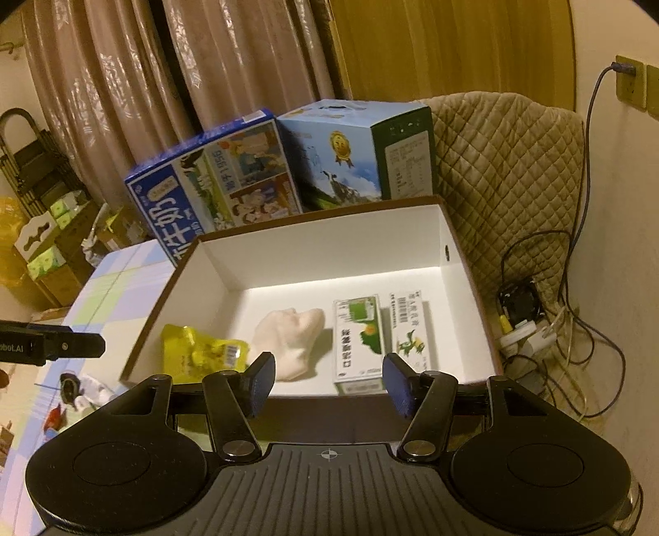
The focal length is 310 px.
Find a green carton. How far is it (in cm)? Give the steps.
Pixel: (358, 334)
Edges: (334, 345), (383, 345)
Apparent size = 383 - 334 = 49 px
Actual size ~ 5.4 cm
Depth = focal length * actual size / apparent size = 310 * 5.4 / 49 = 34.2 cm
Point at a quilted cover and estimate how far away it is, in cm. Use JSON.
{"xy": [506, 165], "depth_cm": 50.9}
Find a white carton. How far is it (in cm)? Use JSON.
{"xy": [410, 326], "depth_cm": 33.9}
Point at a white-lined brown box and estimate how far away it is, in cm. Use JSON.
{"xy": [230, 297], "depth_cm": 48.3}
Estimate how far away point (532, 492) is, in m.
0.038
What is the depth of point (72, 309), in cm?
58.7
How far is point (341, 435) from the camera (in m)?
0.261
